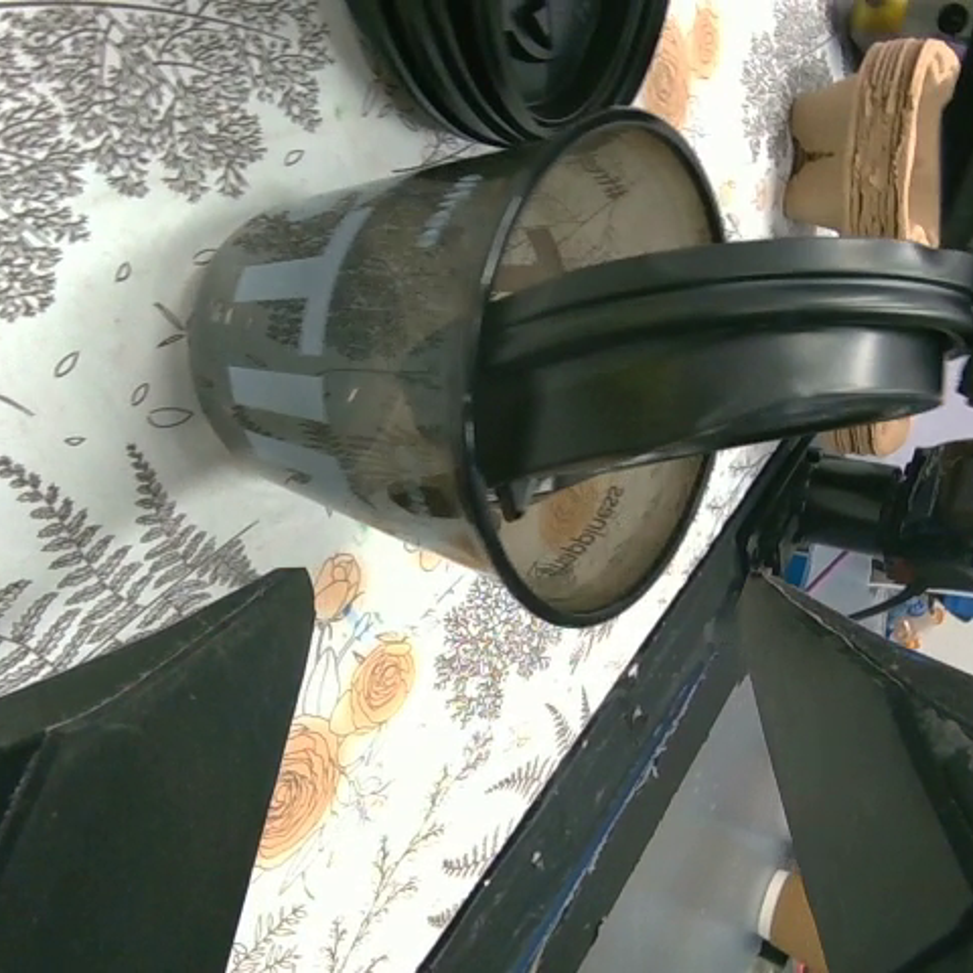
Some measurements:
Prompt: Relative to where the hand is now, is the small black disposable cup at pixel (335, 325) left or right? Answer in a sentence.
Response: To center on the small black disposable cup at pixel (335, 325), the arm must translate left.

Prompt: How much more must the gripper move forward for its fingers to be level with the small black disposable cup at pixel (335, 325)? Answer in a sentence.
Response: Along the tool axis, the small black disposable cup at pixel (335, 325) sits beyond the tool tip by 2.0 cm.

